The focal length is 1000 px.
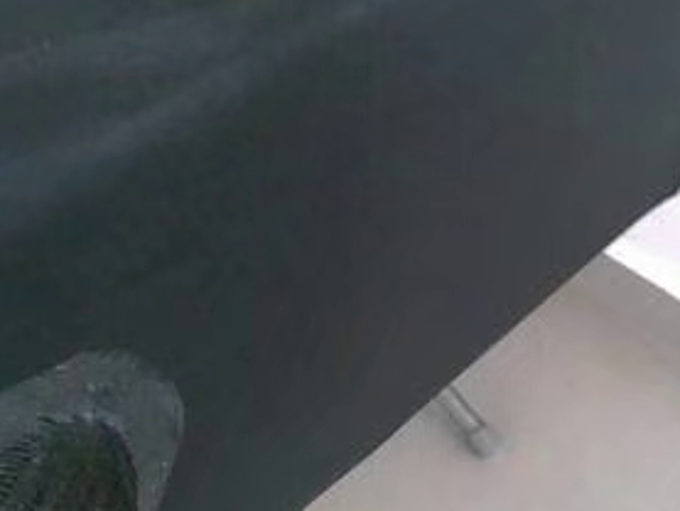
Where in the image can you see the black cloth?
[239, 168]

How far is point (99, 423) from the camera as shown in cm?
8.4

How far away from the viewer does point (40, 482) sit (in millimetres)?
75

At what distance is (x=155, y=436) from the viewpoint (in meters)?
0.09

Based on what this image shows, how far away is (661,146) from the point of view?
338 mm

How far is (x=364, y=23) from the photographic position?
210 millimetres

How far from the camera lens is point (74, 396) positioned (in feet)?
0.28
